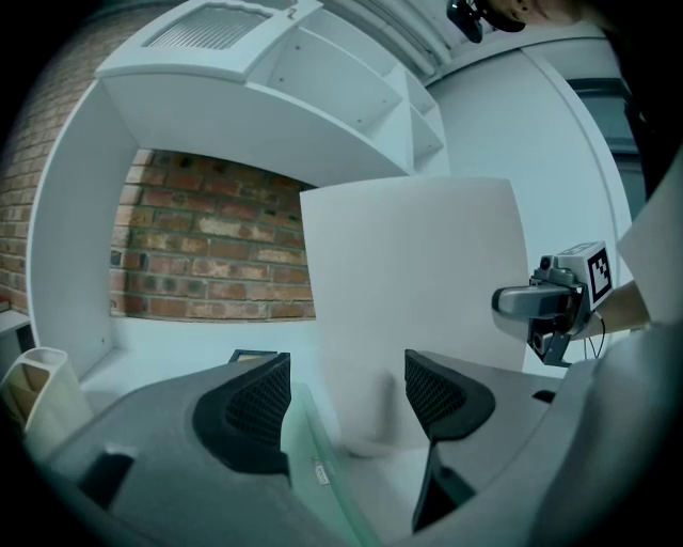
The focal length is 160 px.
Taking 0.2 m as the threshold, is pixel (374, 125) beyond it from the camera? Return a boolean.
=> true
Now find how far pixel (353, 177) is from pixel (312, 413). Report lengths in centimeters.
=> Around 53.4 cm.
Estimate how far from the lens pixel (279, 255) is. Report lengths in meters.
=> Roughly 0.480 m from the viewpoint.
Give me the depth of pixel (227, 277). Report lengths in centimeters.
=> Roughly 39.7 cm from the viewpoint.
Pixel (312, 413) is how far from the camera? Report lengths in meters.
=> Approximately 0.215 m.
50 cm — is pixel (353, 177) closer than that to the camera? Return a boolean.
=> true
